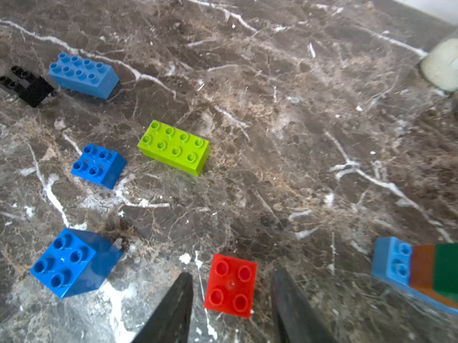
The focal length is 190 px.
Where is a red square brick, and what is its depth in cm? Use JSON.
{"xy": [231, 286], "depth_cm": 13.2}
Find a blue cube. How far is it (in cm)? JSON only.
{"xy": [73, 263], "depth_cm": 13.0}
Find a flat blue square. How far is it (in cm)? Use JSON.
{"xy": [97, 164], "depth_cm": 18.1}
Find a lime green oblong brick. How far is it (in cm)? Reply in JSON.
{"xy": [175, 146], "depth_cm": 18.6}
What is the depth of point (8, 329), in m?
0.150
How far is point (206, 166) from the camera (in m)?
0.204
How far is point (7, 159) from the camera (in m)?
0.202
